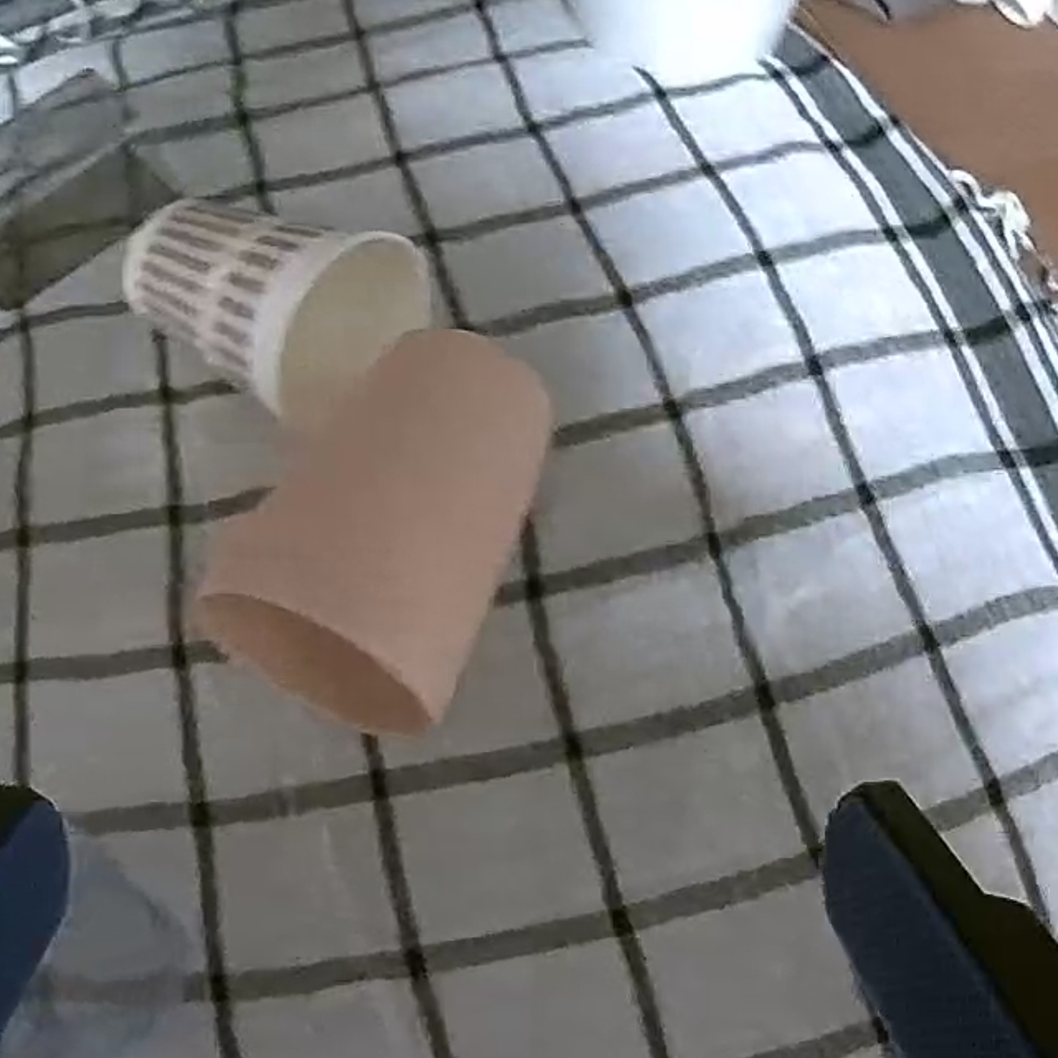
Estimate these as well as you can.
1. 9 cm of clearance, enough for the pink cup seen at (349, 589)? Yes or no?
Yes
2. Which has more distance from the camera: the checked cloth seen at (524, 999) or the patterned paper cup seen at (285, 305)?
The patterned paper cup
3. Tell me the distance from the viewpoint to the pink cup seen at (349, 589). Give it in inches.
9.8 in
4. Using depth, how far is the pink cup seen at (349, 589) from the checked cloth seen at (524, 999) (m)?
0.124 m
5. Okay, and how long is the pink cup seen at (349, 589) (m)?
0.118 m
